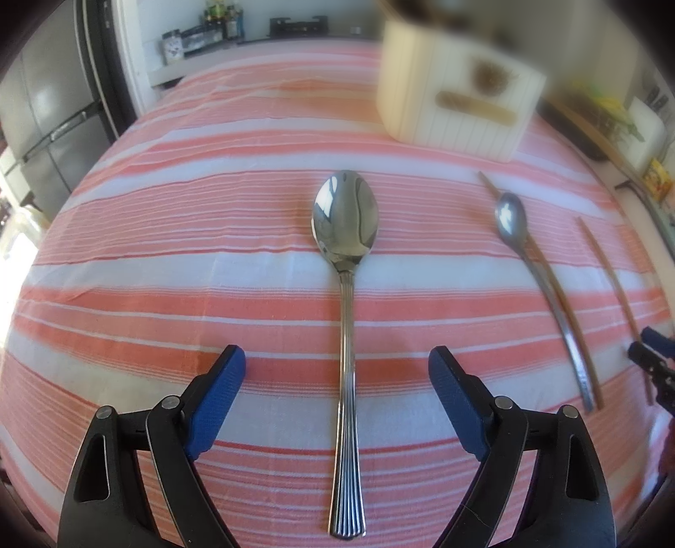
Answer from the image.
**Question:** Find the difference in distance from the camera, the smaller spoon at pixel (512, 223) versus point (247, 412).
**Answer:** 5.4 cm

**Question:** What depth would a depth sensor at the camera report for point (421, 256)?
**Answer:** 15.3 cm

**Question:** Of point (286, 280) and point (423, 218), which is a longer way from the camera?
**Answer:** point (423, 218)

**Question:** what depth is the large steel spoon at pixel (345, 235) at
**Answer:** 14.4 cm

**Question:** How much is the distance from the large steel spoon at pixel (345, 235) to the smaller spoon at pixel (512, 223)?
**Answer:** 12.7 cm

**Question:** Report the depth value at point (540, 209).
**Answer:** 19.4 cm

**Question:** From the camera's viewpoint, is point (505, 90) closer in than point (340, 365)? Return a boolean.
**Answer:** false

